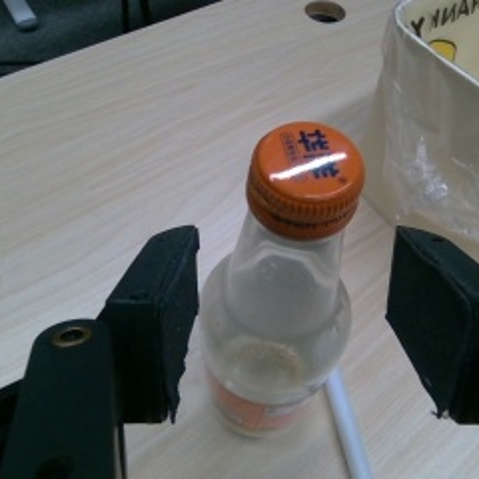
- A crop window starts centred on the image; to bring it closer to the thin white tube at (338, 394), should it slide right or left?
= right
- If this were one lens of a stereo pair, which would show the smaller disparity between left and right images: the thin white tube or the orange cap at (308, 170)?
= the thin white tube
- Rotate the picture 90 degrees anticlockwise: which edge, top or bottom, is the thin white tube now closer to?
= top
